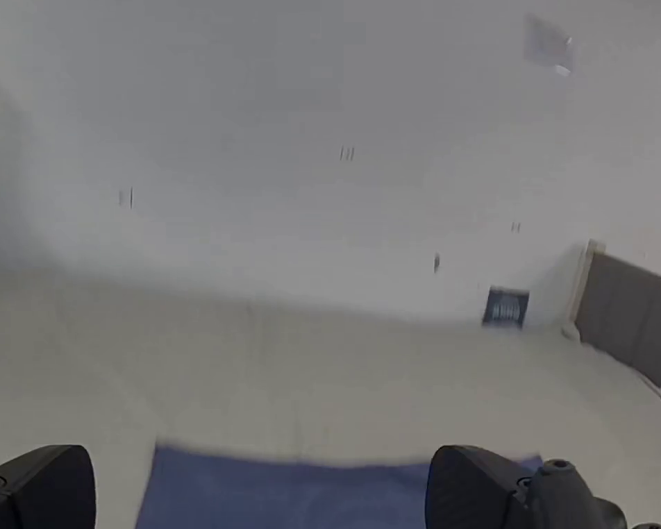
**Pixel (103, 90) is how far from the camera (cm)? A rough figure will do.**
Roughly 97 cm.

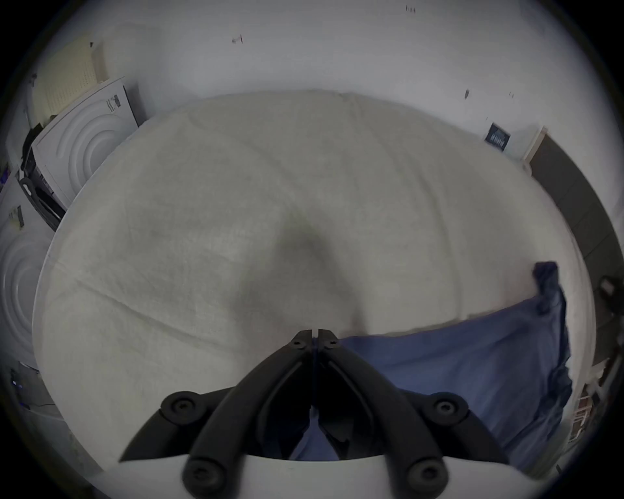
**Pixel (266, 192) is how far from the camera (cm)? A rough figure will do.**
Roughly 21 cm.

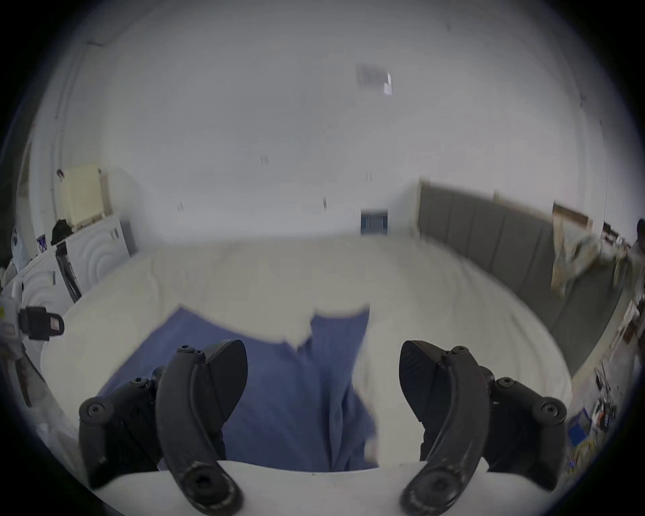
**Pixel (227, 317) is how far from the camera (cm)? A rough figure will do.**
Roughly 48 cm.

